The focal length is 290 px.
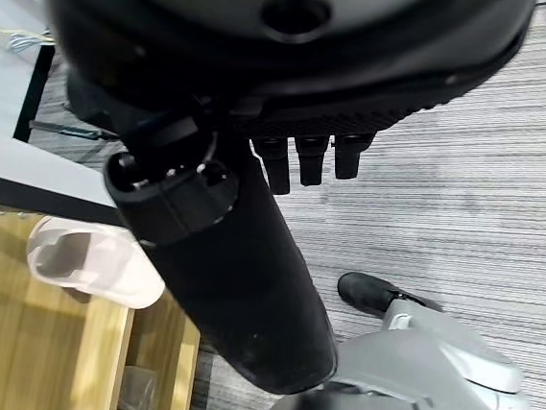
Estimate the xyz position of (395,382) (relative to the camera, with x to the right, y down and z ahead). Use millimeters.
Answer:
(67, 96, 156)

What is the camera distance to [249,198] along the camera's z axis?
0.071 meters

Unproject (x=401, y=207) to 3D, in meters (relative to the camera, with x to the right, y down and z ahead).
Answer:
(0.260, 0.005, 0.584)

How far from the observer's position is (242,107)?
0.188 ft

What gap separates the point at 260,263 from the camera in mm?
76

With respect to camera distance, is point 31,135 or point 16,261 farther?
point 31,135

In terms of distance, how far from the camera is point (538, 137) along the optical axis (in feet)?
1.745

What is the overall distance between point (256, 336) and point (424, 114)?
65.8 cm

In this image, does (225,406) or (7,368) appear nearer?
(7,368)

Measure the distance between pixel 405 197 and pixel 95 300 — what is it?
0.570 metres

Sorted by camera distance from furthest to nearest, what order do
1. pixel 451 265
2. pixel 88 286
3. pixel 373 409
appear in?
1. pixel 451 265
2. pixel 88 286
3. pixel 373 409

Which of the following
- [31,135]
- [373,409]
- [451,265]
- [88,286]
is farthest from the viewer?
[31,135]

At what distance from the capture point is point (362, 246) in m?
0.593

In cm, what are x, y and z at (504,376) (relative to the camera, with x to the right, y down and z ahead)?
(20.4, 15.2, 25.0)

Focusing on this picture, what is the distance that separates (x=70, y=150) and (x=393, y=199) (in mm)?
992

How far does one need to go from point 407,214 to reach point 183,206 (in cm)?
59.1

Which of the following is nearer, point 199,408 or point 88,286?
point 88,286

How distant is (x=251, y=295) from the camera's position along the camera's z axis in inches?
3.06

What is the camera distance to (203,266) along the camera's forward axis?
7.1 centimetres

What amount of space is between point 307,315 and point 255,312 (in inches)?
0.75

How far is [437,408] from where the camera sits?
0.146 m

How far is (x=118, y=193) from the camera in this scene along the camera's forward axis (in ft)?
0.203
